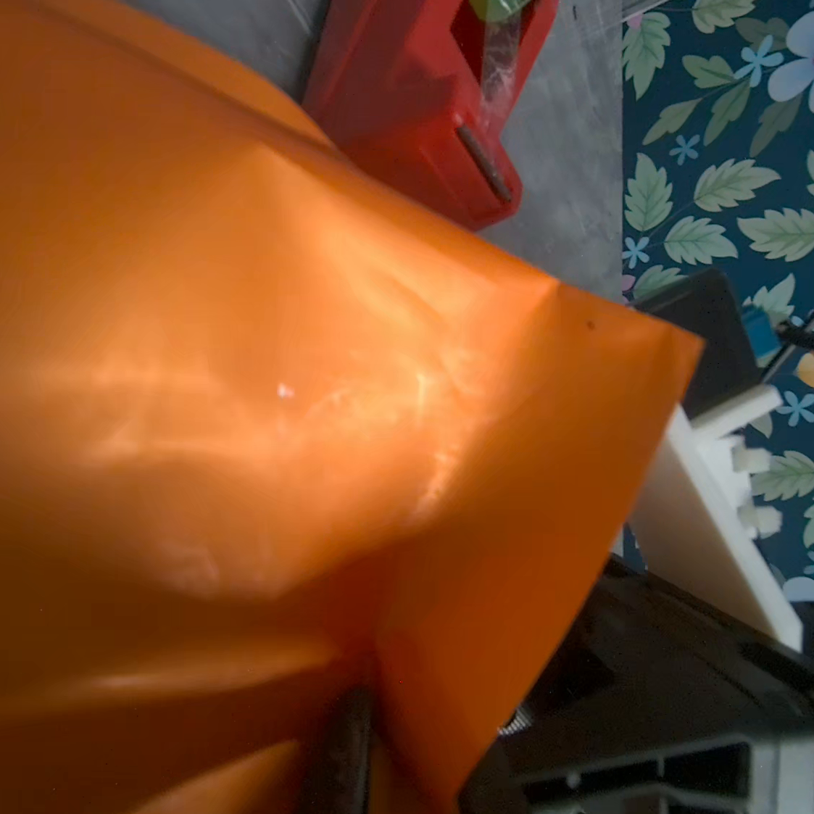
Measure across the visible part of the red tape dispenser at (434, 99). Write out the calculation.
Real span: about 7.3 cm
Edges: (309, 75), (510, 114)
Span in the image = sqrt((510 - 309)^2 + (114 - 75)^2) = 205 px
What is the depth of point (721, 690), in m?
0.093
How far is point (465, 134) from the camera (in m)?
0.140
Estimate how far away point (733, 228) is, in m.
0.508
